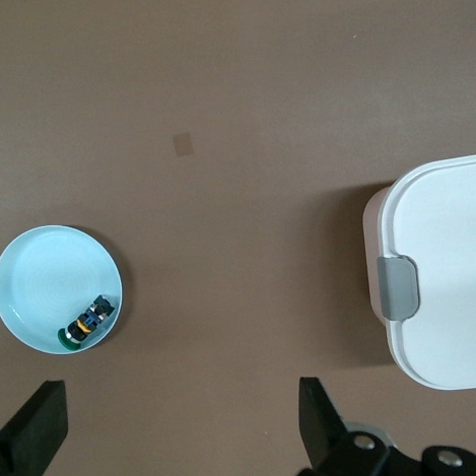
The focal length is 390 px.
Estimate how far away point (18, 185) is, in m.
0.555
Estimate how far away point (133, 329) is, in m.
0.568
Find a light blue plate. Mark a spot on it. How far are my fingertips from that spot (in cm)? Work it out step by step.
Where the fingertips would meet: at (185, 385), depth ≈ 16.4 cm
Light blue plate: at (55, 268), depth ≈ 56.2 cm
Forward = object depth − fingertip depth = 56.2 − 16.4 = 39.8 cm
Right of the fingertips ≈ -21.2 cm
Down from the fingertips ≈ -1.7 cm
Total distance = √(forward² + right² + down²) = √(39.8² + (-21.2)² + (-1.7)²) = 45.1 cm
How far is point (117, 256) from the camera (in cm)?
55.8
